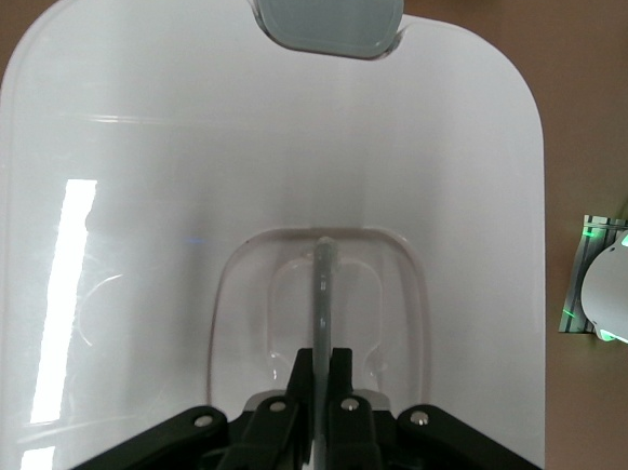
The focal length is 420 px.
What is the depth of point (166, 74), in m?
0.176
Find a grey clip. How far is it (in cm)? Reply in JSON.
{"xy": [308, 15], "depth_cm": 18.7}
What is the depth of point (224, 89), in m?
0.186
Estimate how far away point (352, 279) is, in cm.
21.1
